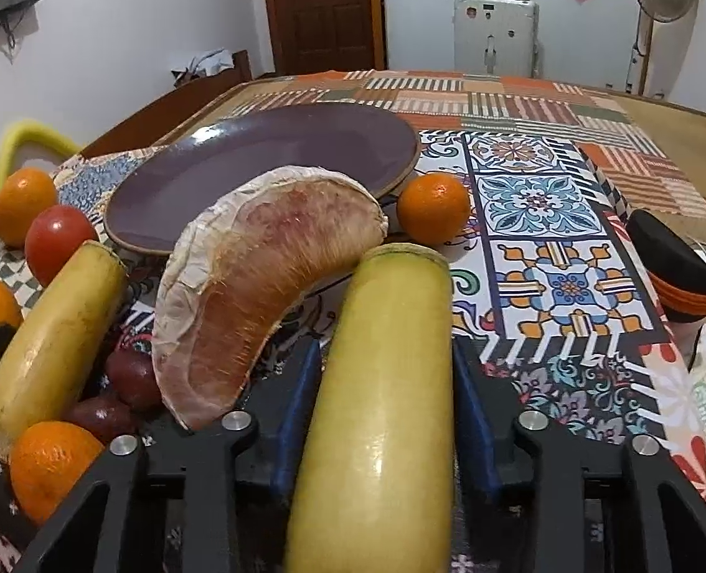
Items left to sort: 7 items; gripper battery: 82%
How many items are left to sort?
There are 7 items left to sort.

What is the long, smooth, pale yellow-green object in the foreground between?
It is between the black gripper's fingers.

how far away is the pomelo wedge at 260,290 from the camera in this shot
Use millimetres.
121mm.

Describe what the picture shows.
A black gripper is around a long yellow-green object on a table with a colourful patterned cloth, with various fruits and other items nearby.

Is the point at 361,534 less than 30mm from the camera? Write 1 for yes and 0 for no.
0

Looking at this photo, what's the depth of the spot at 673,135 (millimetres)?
701mm.

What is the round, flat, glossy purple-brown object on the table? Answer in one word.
Plate

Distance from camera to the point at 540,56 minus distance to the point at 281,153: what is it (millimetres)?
1329mm.

